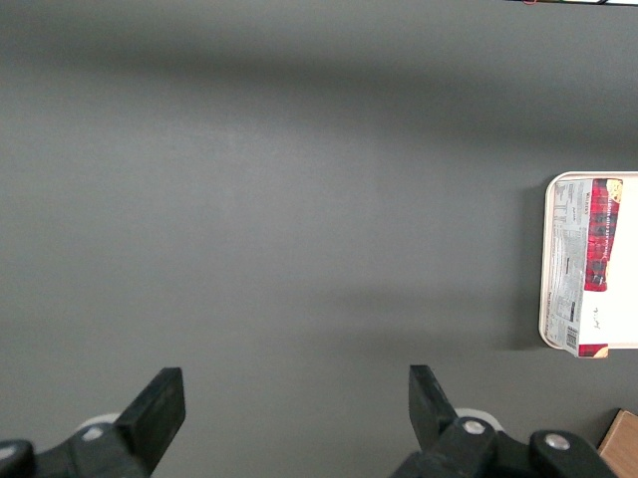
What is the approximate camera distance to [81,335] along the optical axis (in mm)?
578

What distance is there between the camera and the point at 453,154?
0.563 metres

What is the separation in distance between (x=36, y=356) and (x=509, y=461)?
0.691 m

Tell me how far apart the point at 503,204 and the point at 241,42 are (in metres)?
0.444

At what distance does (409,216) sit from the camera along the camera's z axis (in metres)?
0.571

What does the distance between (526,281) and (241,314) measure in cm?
43.5

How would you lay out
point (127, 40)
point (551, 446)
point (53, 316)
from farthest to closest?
point (53, 316) > point (127, 40) > point (551, 446)

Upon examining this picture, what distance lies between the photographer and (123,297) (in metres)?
0.573

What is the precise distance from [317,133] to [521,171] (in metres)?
0.306

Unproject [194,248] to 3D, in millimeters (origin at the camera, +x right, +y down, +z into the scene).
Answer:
(-187, 6, 568)

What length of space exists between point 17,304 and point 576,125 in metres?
0.866

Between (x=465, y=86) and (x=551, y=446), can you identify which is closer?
(x=551, y=446)

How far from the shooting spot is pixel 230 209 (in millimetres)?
563

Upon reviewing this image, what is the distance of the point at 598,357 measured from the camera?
0.525 meters

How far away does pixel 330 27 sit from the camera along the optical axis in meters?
0.537

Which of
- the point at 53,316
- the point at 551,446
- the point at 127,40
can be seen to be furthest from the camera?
the point at 53,316

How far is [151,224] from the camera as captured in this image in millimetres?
561

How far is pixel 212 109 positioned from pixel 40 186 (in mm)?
272

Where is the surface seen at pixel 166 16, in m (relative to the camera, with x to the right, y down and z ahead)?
(-0.213, -0.314, 0.529)

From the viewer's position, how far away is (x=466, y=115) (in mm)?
556

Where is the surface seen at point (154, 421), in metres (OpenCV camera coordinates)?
(-0.051, 0.054, 0.116)

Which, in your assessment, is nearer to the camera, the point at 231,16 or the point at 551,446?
the point at 551,446
